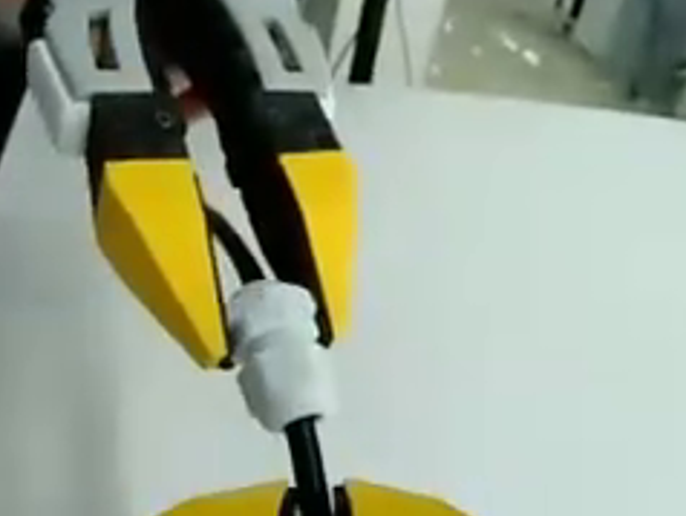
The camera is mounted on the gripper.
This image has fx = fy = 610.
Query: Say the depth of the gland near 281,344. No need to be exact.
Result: 5 inches
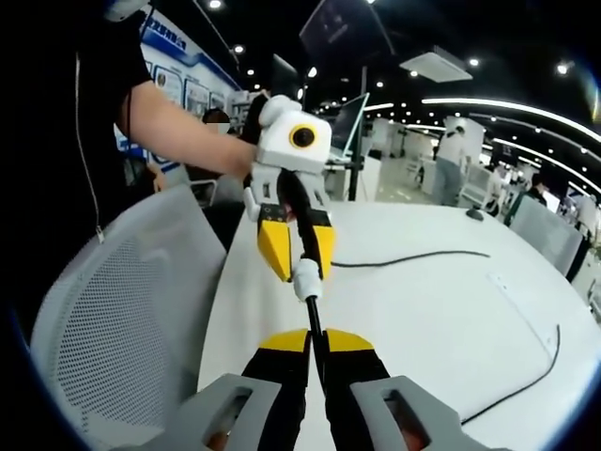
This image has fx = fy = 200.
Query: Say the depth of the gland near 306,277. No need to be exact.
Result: 5 inches
